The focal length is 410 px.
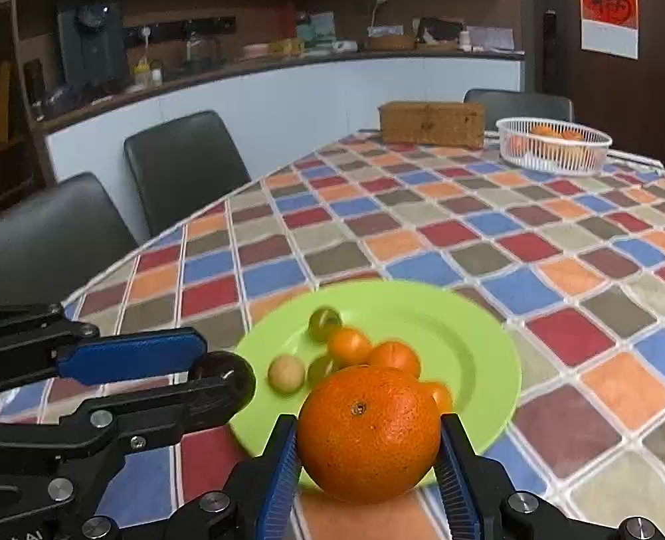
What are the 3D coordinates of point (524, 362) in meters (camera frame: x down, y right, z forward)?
(0.071, 0.151, 0.293)

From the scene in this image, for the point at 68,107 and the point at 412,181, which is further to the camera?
the point at 68,107

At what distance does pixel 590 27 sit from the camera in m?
1.60

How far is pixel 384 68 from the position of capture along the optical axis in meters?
1.87

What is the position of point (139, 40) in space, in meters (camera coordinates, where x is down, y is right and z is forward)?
(-0.941, -0.789, 1.340)

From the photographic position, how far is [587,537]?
0.05 meters

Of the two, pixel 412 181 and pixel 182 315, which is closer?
pixel 182 315

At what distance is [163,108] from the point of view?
1.10 metres

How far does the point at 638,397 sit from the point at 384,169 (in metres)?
0.63

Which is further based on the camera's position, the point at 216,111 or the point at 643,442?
the point at 216,111

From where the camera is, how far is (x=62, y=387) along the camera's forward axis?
0.33 meters

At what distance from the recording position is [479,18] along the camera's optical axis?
1.73 m

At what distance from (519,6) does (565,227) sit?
180.3 cm

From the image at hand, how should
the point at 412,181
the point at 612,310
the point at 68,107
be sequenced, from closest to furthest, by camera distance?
the point at 612,310, the point at 412,181, the point at 68,107

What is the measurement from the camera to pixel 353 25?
206.1 centimetres

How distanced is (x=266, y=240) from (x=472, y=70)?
162.9 cm

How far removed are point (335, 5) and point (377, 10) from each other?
0.26 meters

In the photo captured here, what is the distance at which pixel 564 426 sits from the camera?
231mm

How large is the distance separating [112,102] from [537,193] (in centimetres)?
106.1

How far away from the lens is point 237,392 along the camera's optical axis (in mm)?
134

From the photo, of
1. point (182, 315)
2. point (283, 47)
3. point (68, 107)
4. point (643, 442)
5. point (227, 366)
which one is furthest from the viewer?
point (283, 47)

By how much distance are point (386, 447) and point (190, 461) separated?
21.4cm

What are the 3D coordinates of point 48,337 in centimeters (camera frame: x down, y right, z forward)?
(2.2, -10.6, 12.5)
